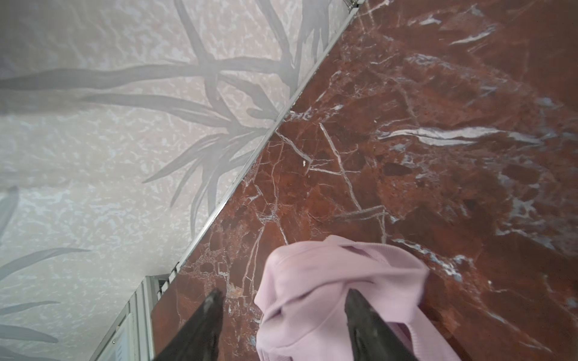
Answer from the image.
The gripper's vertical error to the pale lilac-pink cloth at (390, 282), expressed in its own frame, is 0.057 m down.
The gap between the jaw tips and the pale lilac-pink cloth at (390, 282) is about 0.120 m.
